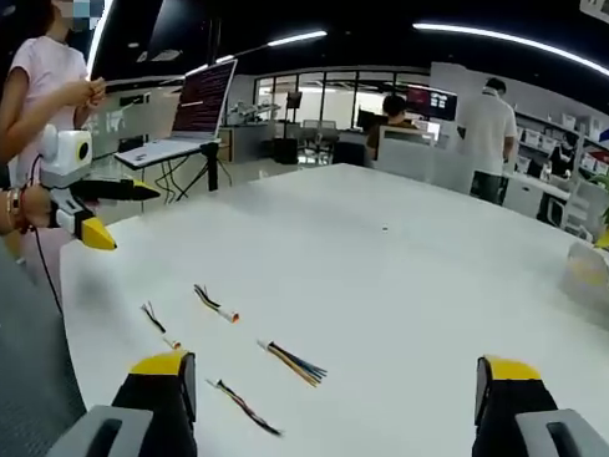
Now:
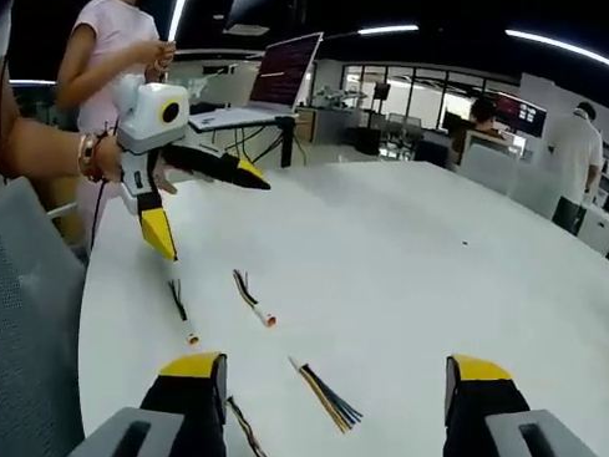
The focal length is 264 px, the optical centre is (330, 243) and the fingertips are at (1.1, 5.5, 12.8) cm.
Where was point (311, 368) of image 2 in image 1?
[276, 344]
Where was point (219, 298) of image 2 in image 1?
[186, 308]
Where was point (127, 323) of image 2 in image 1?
[115, 345]
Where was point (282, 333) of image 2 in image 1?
[246, 324]
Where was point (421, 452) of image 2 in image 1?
[389, 396]
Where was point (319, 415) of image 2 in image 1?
[291, 377]
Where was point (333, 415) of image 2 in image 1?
[302, 375]
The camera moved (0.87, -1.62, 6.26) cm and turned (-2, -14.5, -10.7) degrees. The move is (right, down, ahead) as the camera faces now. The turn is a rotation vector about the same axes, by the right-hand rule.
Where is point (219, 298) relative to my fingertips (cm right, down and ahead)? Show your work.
In image 1: (186, 308)
Lens distortion: too large to triangulate
Depth by eye ≈ 26.4 cm
Right of the camera ≈ -12.1 cm
Down from the camera ≈ 5.9 cm
Offset = (right, down, depth) - fingertips = (-12.1, 5.9, 26.4) - (1.1, 5.5, 12.8) = (-13.2, 0.4, 13.6) cm
Would the fingertips close on that exact spot? no
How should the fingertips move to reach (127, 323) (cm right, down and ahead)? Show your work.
In image 1: (115, 345)
Lens distortion: too large to triangulate
Depth by eye ≈ 20.4 cm
Right of the camera ≈ -21.1 cm
Down from the camera ≈ 8.2 cm
Offset = (right, down, depth) - fingertips = (-21.1, 8.2, 20.4) - (1.1, 5.5, 12.8) = (-22.2, 2.7, 7.6) cm
Would the fingertips close on that exact spot? no
